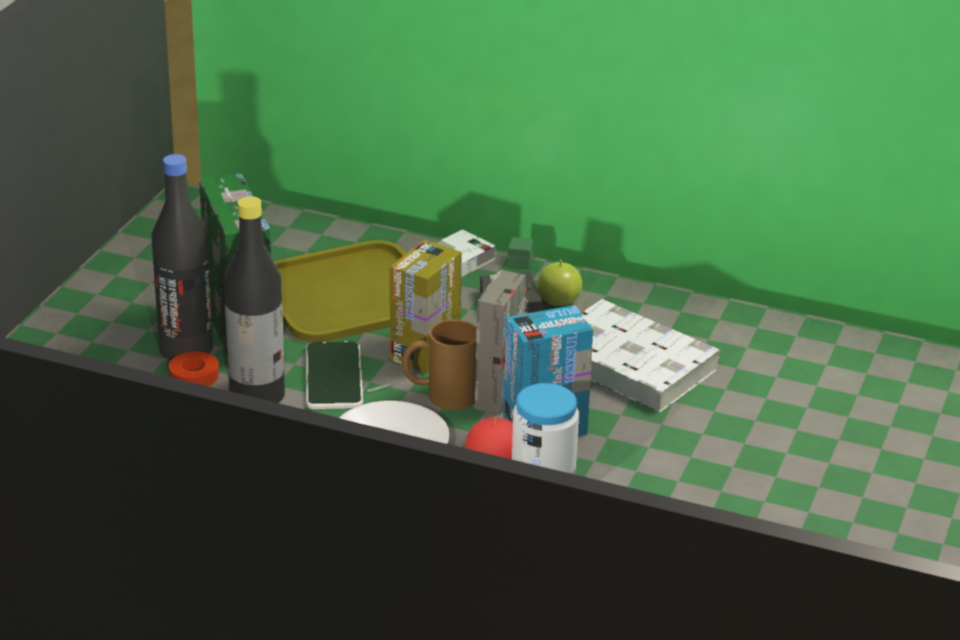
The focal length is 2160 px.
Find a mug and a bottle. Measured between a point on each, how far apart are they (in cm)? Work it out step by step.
Mug: at (448, 364), depth ≈ 291.1 cm
Bottle: at (254, 312), depth ≈ 285.8 cm
Difference in the image plane ≈ 26.5 cm
Depth difference = 291.1 - 285.8 = 5.3 cm
Distance = sqrt(difference in the image plane^2 + depth difference^2) = sqrt(26.5^2 + 5.3^2) = 27.0 cm
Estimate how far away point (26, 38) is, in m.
2.96
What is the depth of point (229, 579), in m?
2.21
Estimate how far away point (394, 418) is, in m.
2.91
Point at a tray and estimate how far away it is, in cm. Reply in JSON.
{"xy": [338, 290], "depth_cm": 320.1}
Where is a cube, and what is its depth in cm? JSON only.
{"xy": [520, 252], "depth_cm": 326.0}
